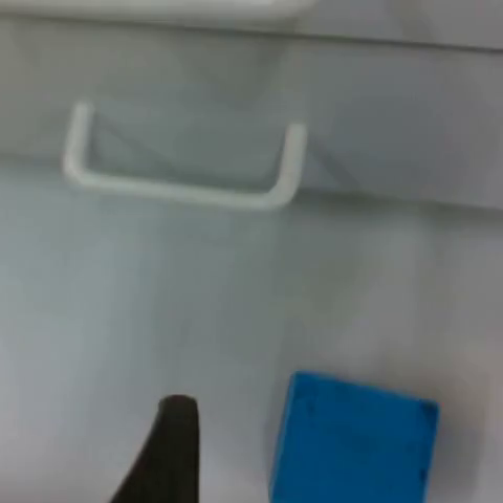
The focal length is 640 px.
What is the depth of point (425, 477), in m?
0.22
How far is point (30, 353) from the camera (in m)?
0.32
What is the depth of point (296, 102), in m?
0.18
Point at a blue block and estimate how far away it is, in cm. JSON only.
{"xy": [354, 442], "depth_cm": 22.8}
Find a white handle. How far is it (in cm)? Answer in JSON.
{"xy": [75, 154], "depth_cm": 21.5}
